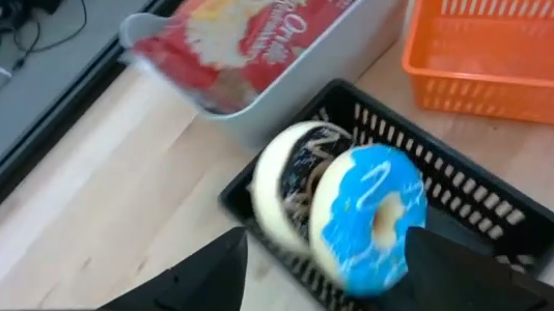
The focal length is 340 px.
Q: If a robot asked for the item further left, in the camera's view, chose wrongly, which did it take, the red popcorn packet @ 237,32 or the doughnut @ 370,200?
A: The doughnut.
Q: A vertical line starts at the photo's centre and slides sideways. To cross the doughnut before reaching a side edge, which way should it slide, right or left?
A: Right.
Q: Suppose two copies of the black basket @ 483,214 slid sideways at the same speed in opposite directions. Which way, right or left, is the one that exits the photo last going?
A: Left.
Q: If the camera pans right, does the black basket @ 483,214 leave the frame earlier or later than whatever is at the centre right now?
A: Later.
